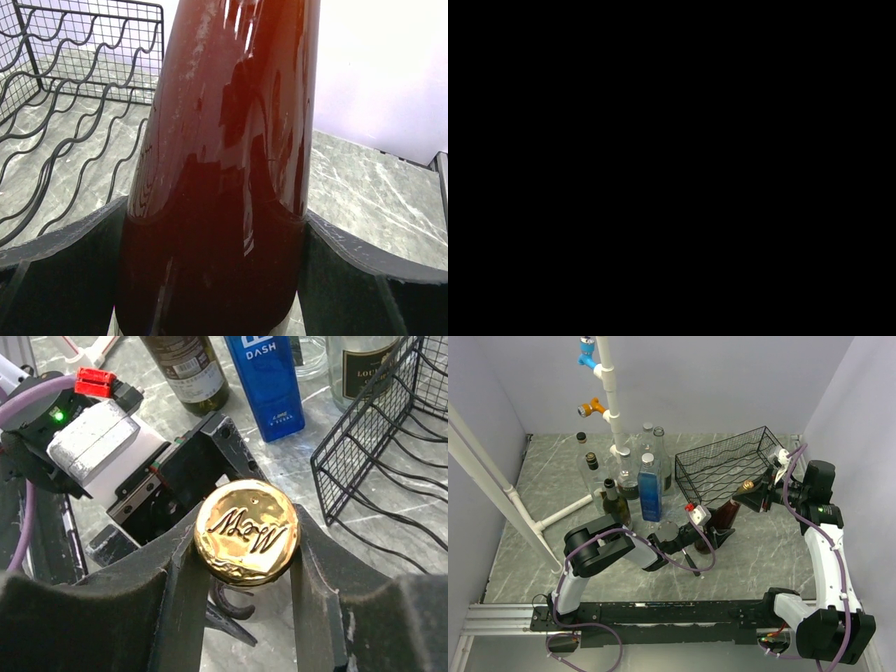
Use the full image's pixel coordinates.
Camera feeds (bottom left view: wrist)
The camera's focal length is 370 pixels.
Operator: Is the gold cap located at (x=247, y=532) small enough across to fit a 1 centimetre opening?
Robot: No.
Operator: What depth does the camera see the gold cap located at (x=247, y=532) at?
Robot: 10.2 centimetres.
